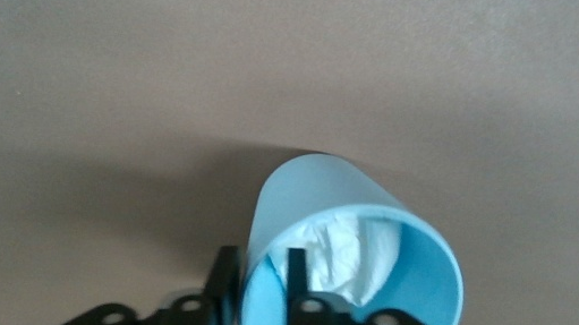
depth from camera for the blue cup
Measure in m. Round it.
0.17 m

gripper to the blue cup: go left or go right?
right

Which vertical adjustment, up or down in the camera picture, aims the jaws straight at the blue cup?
up

